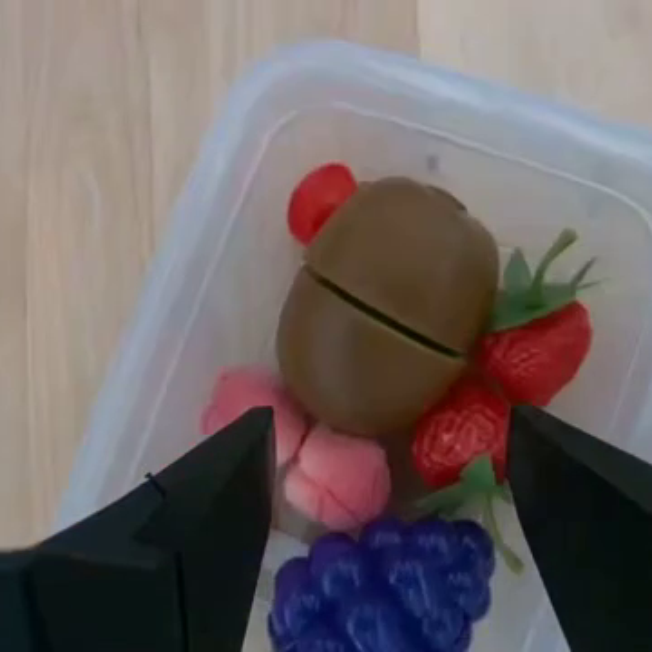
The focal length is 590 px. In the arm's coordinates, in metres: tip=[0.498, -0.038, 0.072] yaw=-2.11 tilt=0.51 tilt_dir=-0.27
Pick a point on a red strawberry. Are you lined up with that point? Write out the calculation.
Red strawberry: at (460, 431)
Going straight down, the gripper lands at: (397, 422)
Gap right in the image: about 0.016 m
Gap up in the image: about -0.002 m
Image right, in the arm's axes = (cos(yaw), sin(yaw)) = (cos(-2.11), sin(-2.11)) = (-0.513, -0.858)
Image up, in the arm's axes = (-sin(yaw), cos(yaw)) = (0.858, -0.513)
Move = gap right * image right + gap up * image up = 0.016 * (-0.513, -0.858) + (-0.002) * (0.858, -0.513) = (-0.010, -0.013) m
Target = tip + move = (0.498, -0.038) + (-0.010, -0.013) = (0.488, -0.051) m
Length of the move = sqrt((-0.010)^2 + (-0.013)^2) = 0.016 m
Lined up (within 0.02 m)? 0.016 < 0.02, so yes
